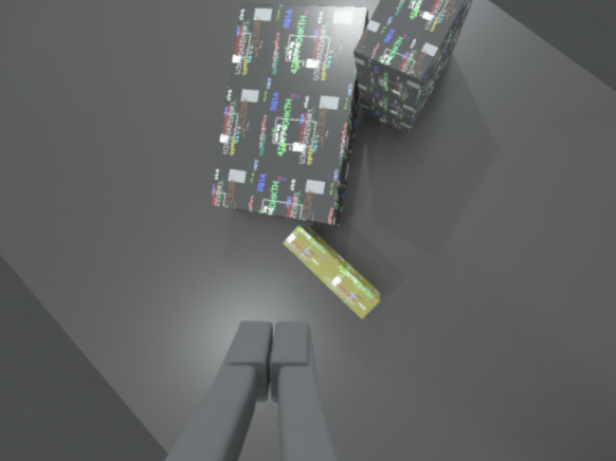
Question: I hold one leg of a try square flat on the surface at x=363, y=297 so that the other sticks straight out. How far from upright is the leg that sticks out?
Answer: 1 degree.

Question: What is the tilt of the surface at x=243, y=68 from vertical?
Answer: 90 degrees.

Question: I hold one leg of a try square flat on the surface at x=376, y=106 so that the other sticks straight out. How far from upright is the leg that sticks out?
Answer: 90 degrees.

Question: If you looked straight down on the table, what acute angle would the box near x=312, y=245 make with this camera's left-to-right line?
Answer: 43 degrees.

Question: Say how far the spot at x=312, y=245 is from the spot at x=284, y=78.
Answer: 188 millimeters.

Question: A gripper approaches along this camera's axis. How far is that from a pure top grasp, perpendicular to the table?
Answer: 12 degrees.

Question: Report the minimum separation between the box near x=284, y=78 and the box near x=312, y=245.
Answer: 6 millimeters.

